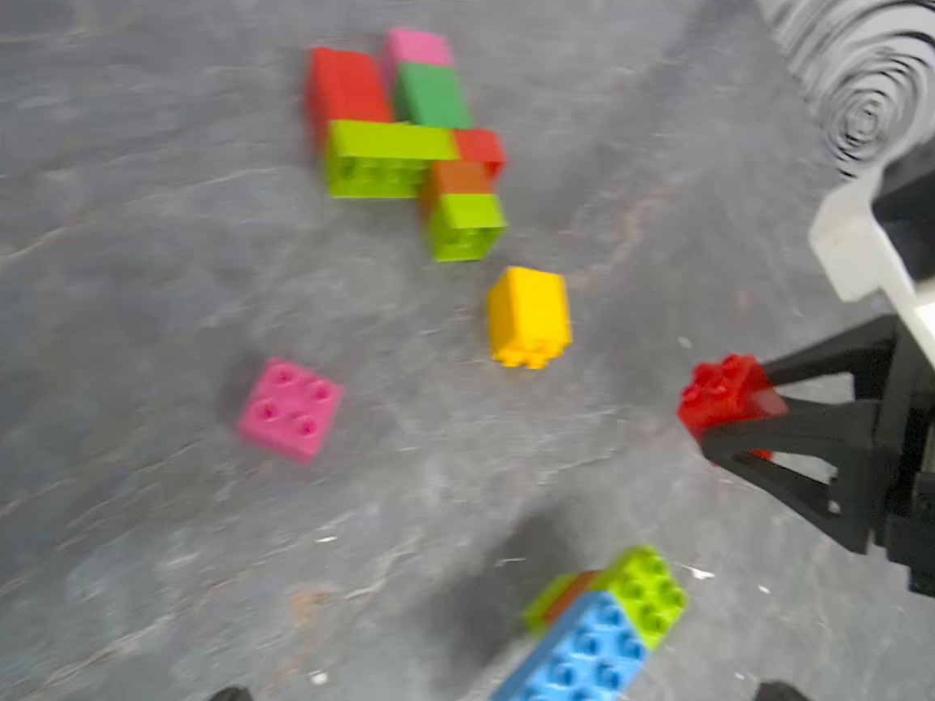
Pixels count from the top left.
How long is the lime square brick @ (378, 155) from one end to the other?
=> About 5.3 centimeters
Along the viewing direction, how far away is the pink brick @ (286, 416)?
=> About 23.1 centimeters
How far from the camera would you say the yellow brick @ (530, 318) is?
=> About 29.2 centimeters
